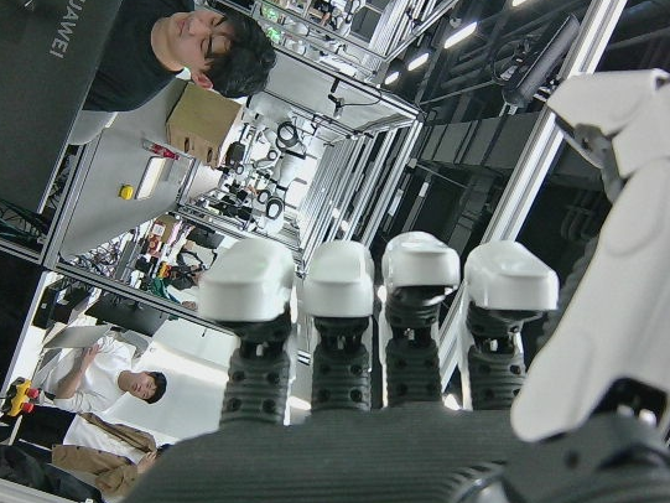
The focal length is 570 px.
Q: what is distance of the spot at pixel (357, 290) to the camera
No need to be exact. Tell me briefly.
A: Around 17 cm.
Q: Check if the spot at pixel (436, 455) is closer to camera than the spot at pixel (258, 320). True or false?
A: True.
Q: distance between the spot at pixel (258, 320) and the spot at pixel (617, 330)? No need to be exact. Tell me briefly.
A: Somewhere around 10 cm.
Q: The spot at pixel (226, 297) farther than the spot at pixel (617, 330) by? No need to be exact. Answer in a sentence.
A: The gap is 7 cm.
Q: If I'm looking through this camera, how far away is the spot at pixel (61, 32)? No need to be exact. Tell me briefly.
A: Maybe 80 cm.
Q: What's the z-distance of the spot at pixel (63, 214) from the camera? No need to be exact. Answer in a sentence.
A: Its depth is about 224 cm.
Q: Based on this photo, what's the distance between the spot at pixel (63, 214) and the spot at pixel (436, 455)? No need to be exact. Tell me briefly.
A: Approximately 240 cm.
